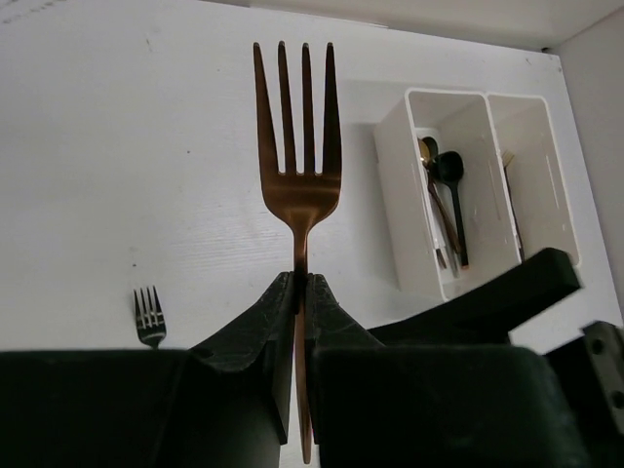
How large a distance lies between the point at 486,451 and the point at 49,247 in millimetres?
426

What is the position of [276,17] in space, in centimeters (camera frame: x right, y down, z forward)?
(-5.2, -29.8, 50.7)

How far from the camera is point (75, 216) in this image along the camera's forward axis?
374 millimetres

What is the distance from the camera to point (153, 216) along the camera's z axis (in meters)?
0.405

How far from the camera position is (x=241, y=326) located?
91 mm

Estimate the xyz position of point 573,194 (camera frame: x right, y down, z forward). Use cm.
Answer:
(50.5, -8.8, 73.7)

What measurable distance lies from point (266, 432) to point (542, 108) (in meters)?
0.670

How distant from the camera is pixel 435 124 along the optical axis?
577 mm

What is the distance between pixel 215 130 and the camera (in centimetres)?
44.9

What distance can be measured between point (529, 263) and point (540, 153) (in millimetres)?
517

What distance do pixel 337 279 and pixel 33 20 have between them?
1.409 feet

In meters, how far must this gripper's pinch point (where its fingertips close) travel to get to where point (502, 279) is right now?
0.097

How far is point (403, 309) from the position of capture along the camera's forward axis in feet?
1.721

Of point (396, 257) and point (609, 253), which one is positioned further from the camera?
point (609, 253)

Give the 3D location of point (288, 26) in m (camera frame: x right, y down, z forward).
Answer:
(-0.036, -0.288, 0.513)

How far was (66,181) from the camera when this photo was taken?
37.5 cm

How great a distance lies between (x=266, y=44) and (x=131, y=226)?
0.955ft

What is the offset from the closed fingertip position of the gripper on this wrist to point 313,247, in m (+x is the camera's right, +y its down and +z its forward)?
(0.004, -0.007, 0.331)

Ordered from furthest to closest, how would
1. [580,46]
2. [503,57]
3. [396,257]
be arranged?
1. [580,46]
2. [503,57]
3. [396,257]

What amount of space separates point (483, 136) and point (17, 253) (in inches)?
21.95

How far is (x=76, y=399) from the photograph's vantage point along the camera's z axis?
0.031 m

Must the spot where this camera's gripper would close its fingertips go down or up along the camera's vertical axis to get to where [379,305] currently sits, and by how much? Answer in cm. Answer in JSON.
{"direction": "down", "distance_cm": 7.2}

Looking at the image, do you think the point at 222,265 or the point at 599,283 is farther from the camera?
the point at 599,283

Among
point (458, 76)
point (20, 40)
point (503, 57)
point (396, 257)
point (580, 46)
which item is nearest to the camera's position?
point (20, 40)

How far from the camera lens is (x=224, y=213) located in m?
0.439

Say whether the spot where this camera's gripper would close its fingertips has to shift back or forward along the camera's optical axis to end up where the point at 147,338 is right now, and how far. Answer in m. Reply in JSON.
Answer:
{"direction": "forward", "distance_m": 0.233}

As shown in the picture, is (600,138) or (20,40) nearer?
(20,40)
